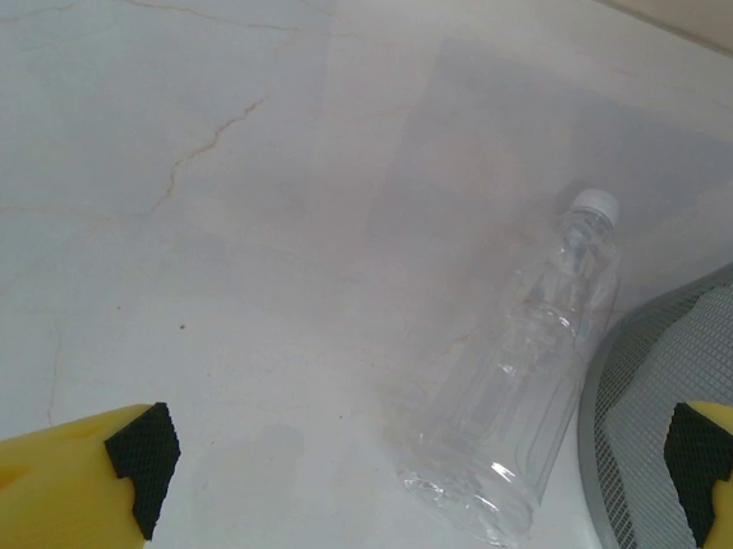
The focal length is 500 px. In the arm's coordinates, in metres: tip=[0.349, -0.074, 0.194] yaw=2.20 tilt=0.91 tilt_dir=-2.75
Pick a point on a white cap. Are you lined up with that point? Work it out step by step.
White cap: pixel (596, 201)
Where the gripper would land if lowered vertically: (318, 455)
Offset right in the picture ≈ 0.157 m
Offset up in the picture ≈ 0.144 m
Picture right, in the arm's axes = (cos(yaw), sin(yaw)) = (cos(2.20), sin(2.20)) = (-0.589, 0.808)
Picture up, in the arm's axes = (-sin(yaw), cos(yaw)) = (-0.808, -0.589)
Move = offset right × picture right + offset up × picture up = 0.157 × (-0.589, 0.808) + 0.144 × (-0.808, -0.589) = (-0.209, 0.042) m
Goal = tip + move = (0.349, -0.074) + (-0.209, 0.042) = (0.140, -0.032) m
Distance to move = √((-0.209)² + 0.042²) = 0.213 m
Lined up (within 0.02 m)? 0.213 ≥ 0.02, so no
